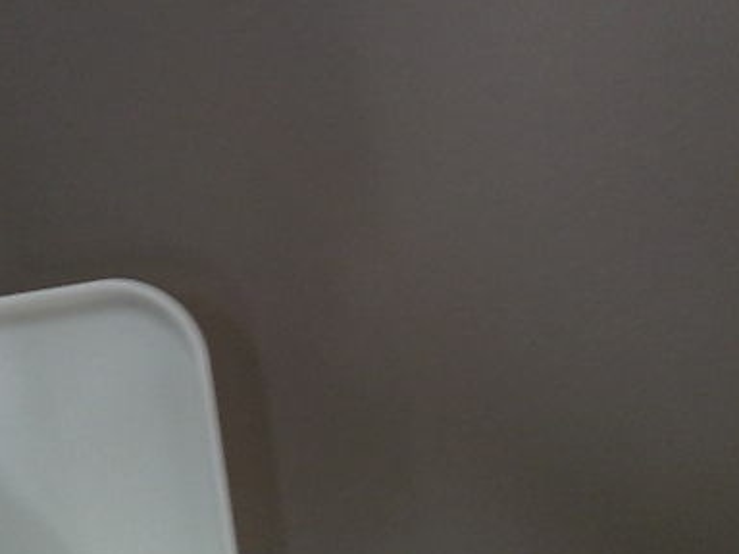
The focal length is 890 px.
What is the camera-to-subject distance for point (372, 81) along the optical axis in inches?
12.42

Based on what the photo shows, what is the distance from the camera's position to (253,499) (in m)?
0.328

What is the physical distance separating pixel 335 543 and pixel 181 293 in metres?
0.110

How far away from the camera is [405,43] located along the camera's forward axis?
31.4 centimetres

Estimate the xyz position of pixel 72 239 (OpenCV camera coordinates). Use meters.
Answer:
(-0.111, -0.014, 0.326)

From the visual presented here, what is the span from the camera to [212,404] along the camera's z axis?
32.2 cm

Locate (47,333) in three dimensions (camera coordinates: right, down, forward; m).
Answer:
(-0.122, 0.021, 0.327)

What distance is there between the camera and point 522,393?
31.9 centimetres

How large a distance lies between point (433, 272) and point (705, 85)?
0.108 metres

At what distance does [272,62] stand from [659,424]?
18.5cm

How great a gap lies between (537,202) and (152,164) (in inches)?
5.42

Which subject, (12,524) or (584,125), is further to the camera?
(12,524)

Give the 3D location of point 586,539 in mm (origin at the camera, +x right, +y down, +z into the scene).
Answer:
(77, 94, 321)

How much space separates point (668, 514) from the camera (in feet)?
1.047

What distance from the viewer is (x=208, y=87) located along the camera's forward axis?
0.319 meters

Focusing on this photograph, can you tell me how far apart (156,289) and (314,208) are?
6.6 centimetres

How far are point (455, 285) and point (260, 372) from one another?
0.077 m

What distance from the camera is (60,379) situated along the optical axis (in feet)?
1.076

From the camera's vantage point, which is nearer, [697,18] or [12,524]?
[697,18]

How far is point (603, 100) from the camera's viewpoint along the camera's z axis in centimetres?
31.1
